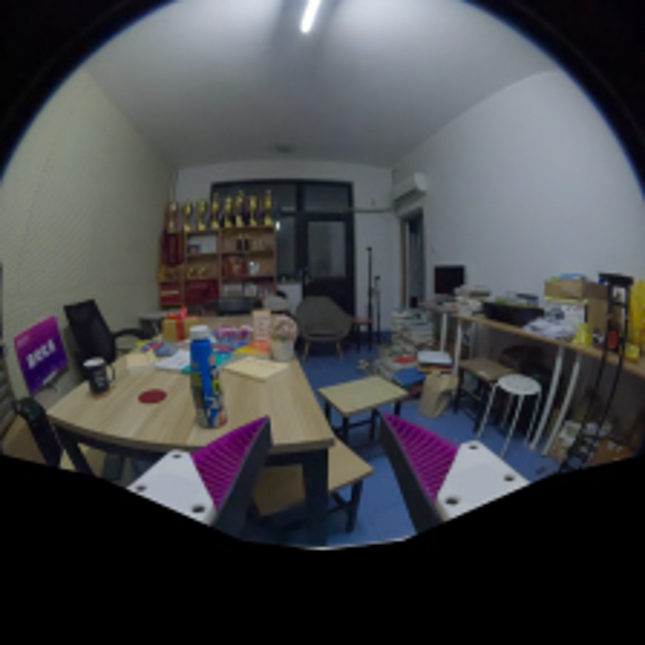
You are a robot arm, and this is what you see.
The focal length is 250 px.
How far does the point at [427, 182] lie from the point of view of this shot? Give it in metres. Roughly is fine. Just the number. 2.9
Length of the straight line joining the wooden table at [159, 410] and the blue bottle at [205, 378]? Give it in metres. Roughly is fine. Just the number. 0.2
Please determine whether the wooden table at [159, 410] is closer to the camera than the point at [453, 185]. True or false? true
Estimate the distance from the camera to the point at [364, 174]. Give it in metres. Roughly is fine. Just the number. 3.8
How far does the point at [214, 231] lie from the point of view of this shot? Give it in metres. Roughly is fine. Just the number. 3.3
Depth reading at the blue bottle at [205, 378]? Give it in metres. Roughly is fine. Just the number. 0.5
between the point at [387, 470] and the point at [355, 499] which is further from camera point at [387, 470]
